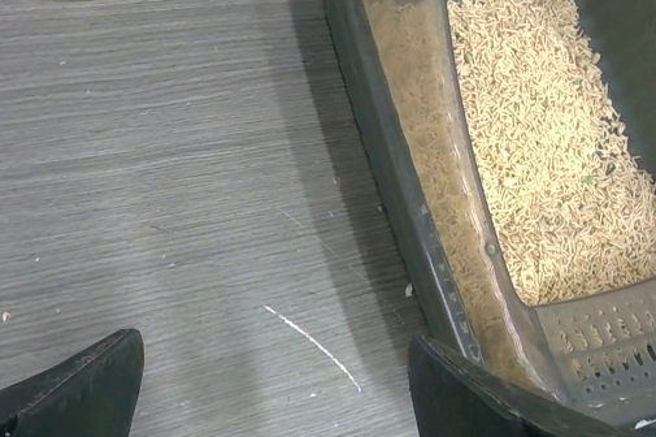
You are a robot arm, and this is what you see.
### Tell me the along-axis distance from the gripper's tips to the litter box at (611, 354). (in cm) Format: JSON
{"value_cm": 6.2}

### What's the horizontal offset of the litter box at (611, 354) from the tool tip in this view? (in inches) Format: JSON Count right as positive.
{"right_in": 7.1}

